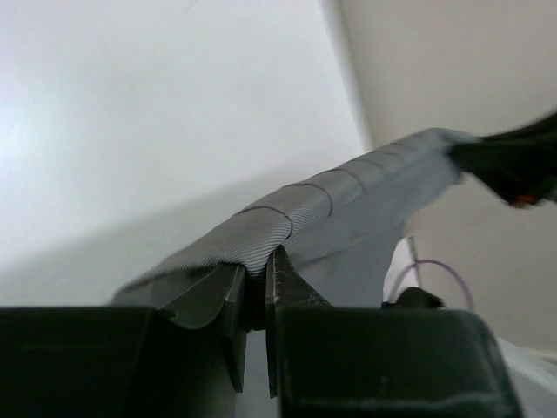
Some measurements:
What's the distance from my viewpoint to the surface at column 399, row 106?
A. 488 centimetres
B. 145 centimetres
C. 79 centimetres
D. 266 centimetres

C. 79 centimetres

What is the distance between the surface at column 399, row 106 and the surface at column 312, row 74, measured point to point?
A. 27 centimetres
B. 38 centimetres
C. 54 centimetres
D. 76 centimetres

A. 27 centimetres

How far into the scene is the surface at column 232, row 175, counting from the camera?
A. 47 centimetres
B. 72 centimetres

A. 47 centimetres

Length of the straight line joining the surface at column 525, row 110 and the surface at column 446, row 290?
A. 21 centimetres
B. 44 centimetres

B. 44 centimetres

Which is closer to the camera if you compare the surface at column 312, row 74 and the surface at column 446, row 290?
A. the surface at column 446, row 290
B. the surface at column 312, row 74

B. the surface at column 312, row 74

From the camera's viewpoint, is the surface at column 399, row 118 closer in than the surface at column 122, row 183?
A. No
B. Yes

A. No

what is distance of the surface at column 525, row 110 to the camera
A. 37 centimetres
B. 64 centimetres

B. 64 centimetres

